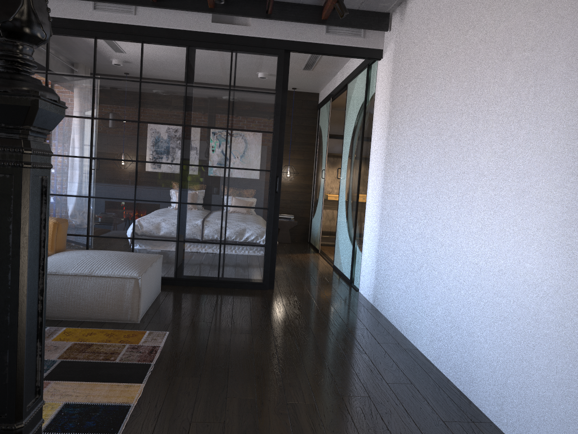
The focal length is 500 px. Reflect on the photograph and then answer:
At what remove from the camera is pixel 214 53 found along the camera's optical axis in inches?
189

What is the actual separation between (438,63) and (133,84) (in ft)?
9.30

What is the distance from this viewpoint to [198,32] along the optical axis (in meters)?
4.74

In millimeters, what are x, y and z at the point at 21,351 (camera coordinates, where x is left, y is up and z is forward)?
(645, -316, 1208)

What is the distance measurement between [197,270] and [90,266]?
1389 mm

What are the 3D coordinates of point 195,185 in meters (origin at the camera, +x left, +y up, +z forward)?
(0.92, 0.34, 4.89)

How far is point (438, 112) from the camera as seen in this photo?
3398mm

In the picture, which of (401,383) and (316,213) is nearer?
(401,383)

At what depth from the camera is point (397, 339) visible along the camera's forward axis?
3.68 metres

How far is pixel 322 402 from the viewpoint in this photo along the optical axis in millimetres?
2547

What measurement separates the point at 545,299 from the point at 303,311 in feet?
7.97

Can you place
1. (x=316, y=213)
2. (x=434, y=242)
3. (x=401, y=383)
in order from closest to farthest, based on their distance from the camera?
(x=401, y=383)
(x=434, y=242)
(x=316, y=213)

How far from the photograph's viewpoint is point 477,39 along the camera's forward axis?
2884 mm

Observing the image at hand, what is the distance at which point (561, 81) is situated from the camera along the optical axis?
6.84ft

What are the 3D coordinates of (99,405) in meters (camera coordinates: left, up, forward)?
(0.88, -0.86, 2.32)

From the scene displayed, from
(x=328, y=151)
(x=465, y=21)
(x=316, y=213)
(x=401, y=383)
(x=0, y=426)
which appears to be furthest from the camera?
(x=328, y=151)

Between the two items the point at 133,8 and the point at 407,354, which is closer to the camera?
the point at 407,354

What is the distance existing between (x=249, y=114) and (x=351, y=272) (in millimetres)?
2081

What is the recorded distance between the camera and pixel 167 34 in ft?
15.5

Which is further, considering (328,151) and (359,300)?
(328,151)

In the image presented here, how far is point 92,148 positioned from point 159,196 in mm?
770

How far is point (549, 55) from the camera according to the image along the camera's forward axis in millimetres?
2184

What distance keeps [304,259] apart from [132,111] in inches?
133
